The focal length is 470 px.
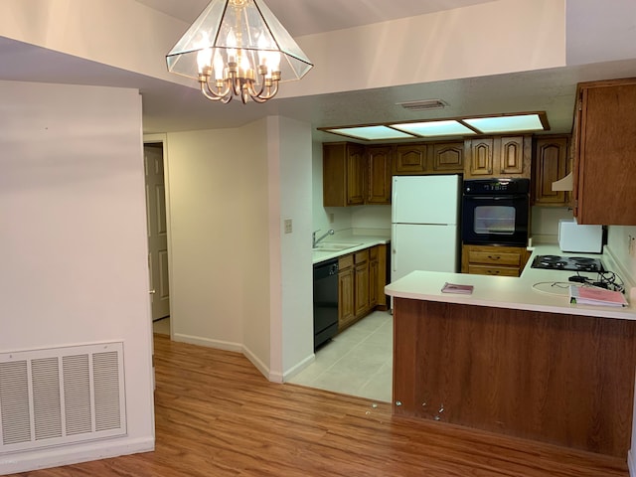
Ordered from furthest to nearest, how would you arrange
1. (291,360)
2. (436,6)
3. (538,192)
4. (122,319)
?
(538,192), (291,360), (122,319), (436,6)

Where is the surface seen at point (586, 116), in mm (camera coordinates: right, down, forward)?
(1451, -657, 2529)

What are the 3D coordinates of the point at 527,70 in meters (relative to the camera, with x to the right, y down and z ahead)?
(1.01, -0.81, 2.26)

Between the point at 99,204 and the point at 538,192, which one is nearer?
the point at 99,204

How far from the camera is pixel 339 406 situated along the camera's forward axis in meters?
3.35

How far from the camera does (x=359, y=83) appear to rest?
2.64m

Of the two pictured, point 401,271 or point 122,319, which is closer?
point 122,319

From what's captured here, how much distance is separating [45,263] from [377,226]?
439 cm

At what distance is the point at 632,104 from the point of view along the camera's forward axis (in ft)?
8.01

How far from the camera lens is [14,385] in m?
2.54

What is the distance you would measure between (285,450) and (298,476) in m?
0.27

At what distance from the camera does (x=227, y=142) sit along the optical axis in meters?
4.32

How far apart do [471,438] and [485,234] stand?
2.66 m

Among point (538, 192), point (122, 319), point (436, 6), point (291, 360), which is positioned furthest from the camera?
point (538, 192)

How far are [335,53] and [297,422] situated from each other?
2347 millimetres

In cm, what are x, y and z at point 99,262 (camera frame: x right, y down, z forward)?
(-125, 14, 268)

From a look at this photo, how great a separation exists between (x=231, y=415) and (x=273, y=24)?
8.36 feet

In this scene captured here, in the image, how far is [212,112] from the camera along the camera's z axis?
3.44m

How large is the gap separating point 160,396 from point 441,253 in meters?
3.27

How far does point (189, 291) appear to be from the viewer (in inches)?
186

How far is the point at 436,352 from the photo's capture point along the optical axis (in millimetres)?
3104

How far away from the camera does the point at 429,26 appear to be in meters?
2.44

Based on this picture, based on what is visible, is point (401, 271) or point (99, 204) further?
point (401, 271)
